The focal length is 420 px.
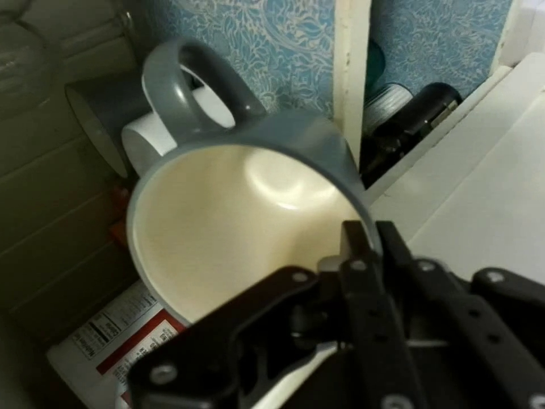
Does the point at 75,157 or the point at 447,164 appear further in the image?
the point at 75,157

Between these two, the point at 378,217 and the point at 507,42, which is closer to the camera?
the point at 378,217

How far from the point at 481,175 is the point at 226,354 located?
12.69 inches

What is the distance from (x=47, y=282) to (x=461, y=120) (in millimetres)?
541

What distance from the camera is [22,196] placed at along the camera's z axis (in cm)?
48.0

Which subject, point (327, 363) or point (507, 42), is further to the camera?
point (507, 42)

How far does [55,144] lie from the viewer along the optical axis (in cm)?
47.7

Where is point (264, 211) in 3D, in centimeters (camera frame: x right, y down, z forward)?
(-0.4, 0.4, 22.6)

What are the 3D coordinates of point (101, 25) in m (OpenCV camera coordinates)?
(-0.174, -0.183, 0.434)

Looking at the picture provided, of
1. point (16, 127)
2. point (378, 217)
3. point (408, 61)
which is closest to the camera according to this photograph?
point (378, 217)

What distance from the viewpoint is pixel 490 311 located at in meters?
0.096

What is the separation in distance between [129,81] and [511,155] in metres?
0.350

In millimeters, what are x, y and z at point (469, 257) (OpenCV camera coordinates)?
(141, 38, 293)

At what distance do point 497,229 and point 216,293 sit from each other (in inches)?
8.84

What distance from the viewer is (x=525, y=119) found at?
0.391 m

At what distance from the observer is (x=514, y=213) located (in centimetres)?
31.5

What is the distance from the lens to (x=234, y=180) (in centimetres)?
21.8

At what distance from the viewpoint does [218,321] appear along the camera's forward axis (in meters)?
0.101

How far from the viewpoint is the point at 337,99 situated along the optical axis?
0.289 metres

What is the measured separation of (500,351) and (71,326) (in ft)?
2.177

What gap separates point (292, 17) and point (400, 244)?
0.195 metres

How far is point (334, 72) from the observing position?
0.278 m

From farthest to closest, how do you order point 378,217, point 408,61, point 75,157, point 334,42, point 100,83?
point 408,61 > point 75,157 > point 100,83 > point 378,217 > point 334,42
